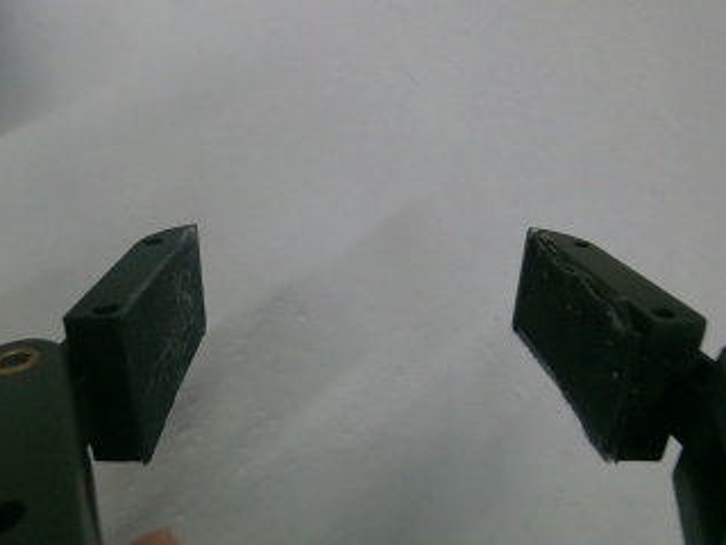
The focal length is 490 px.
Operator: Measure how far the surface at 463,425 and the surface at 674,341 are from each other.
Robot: 69 millimeters.
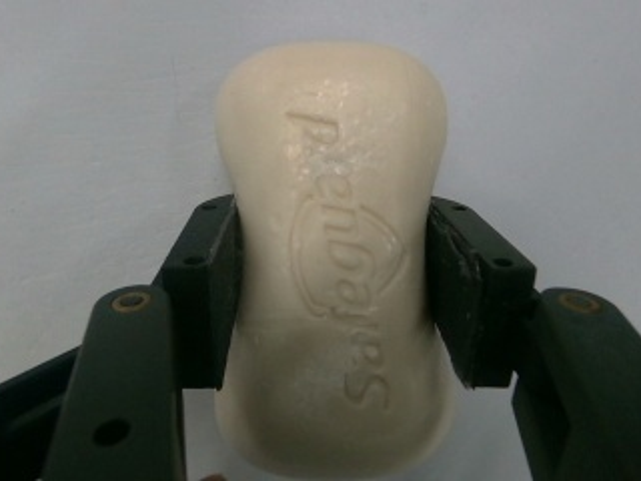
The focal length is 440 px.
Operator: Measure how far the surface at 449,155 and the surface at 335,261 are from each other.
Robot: 58 millimeters.
